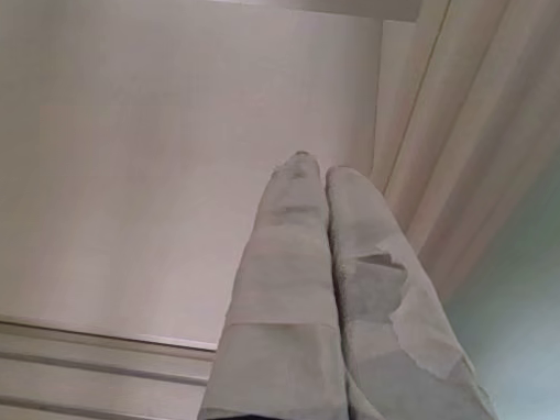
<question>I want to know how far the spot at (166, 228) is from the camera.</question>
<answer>about 68.6 cm</answer>
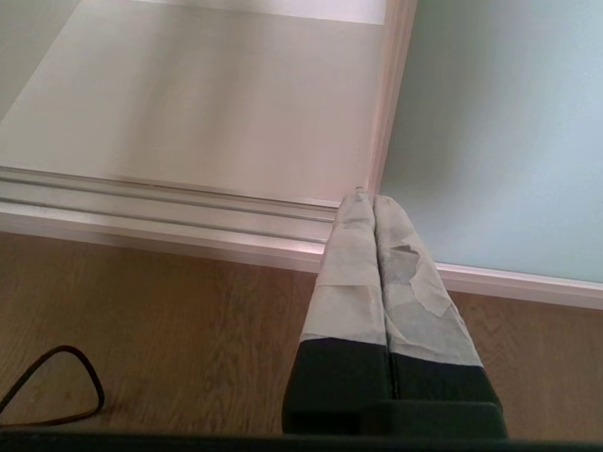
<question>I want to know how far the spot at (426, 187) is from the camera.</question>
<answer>about 46.8 cm</answer>
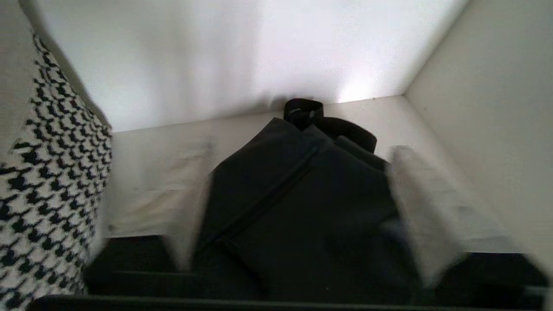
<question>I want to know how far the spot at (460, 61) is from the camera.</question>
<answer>about 54.9 cm</answer>
